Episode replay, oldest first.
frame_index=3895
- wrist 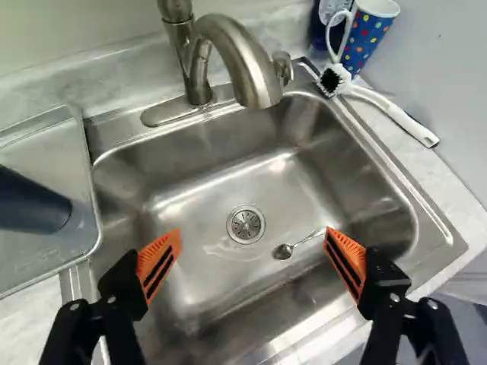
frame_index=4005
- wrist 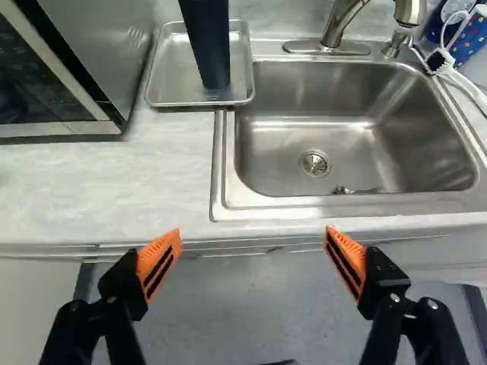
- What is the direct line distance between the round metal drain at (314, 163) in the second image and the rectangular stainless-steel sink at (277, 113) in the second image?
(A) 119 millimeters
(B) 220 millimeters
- (B) 220 millimeters
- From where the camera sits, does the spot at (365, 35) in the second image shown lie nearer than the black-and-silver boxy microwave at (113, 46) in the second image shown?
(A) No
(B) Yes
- (A) No
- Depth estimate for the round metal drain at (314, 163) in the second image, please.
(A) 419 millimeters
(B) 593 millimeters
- (B) 593 millimeters
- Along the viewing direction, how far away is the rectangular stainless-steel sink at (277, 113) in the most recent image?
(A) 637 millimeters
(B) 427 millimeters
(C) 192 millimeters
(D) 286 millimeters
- (A) 637 millimeters
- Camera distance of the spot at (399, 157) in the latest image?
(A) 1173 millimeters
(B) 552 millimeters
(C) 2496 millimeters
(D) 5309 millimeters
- (B) 552 millimeters
